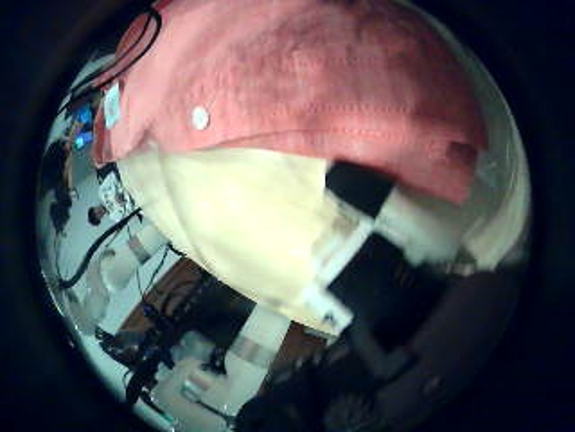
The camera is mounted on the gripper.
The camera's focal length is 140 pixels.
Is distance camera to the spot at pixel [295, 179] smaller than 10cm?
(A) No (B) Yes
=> B
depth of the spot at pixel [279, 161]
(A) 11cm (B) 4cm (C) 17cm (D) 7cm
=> D
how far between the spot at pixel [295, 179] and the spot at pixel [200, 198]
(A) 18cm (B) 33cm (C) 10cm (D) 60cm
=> C
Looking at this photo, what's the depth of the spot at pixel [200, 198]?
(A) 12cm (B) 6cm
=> A
